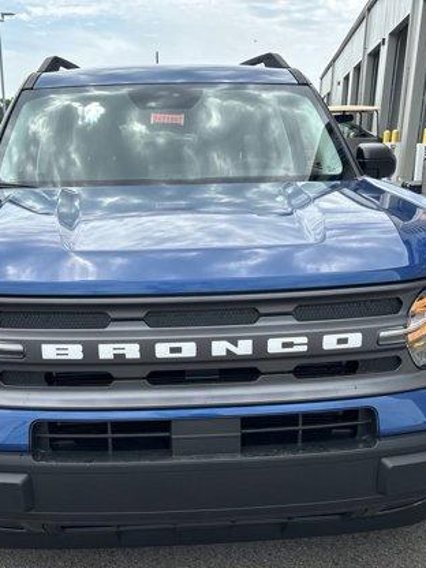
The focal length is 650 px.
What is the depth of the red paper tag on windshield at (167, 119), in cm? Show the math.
Opposite edges: (150, 118), (184, 119)
Physical size ~ 16.7 cm
Size in the image = sqrt((184 - 150)**2 + (119 - 118)**2) = 34 px
Distance = focal length * physical size / size in the image = 650 * 16.7 / 34 = 319.3 cm
